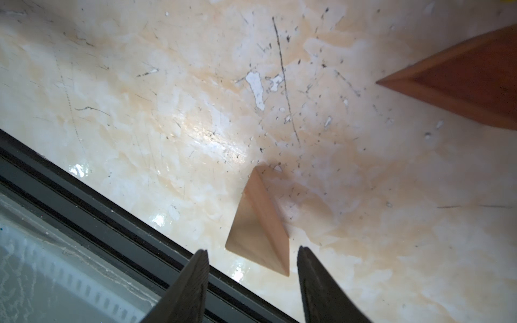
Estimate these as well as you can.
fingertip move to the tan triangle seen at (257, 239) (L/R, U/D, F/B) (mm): right: 2, up: 4 and forward: 8
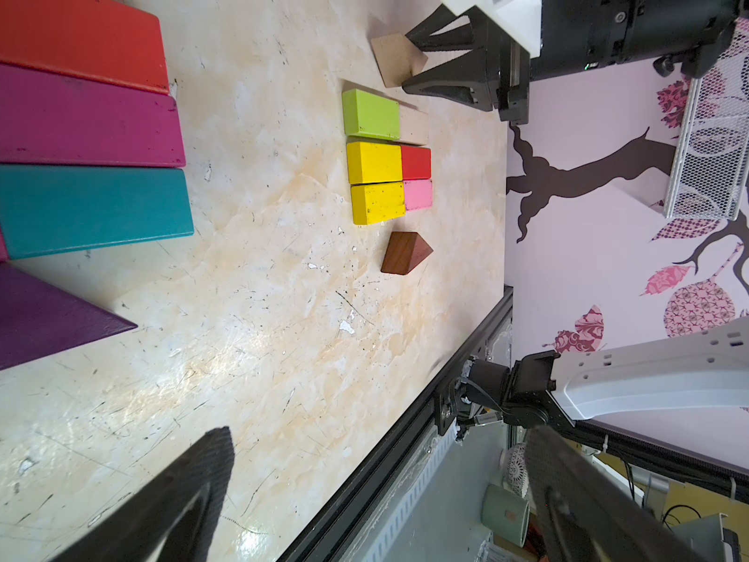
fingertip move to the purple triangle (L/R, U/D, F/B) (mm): left: 111, up: 31 and forward: 18
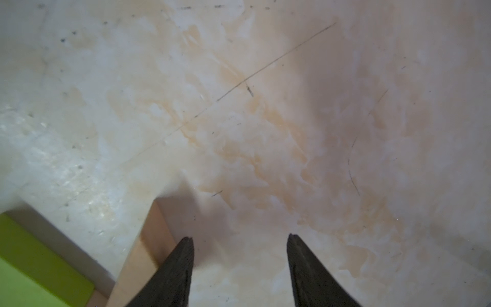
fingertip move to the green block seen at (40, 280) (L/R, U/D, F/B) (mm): left: 97, down: 4 and back: 16
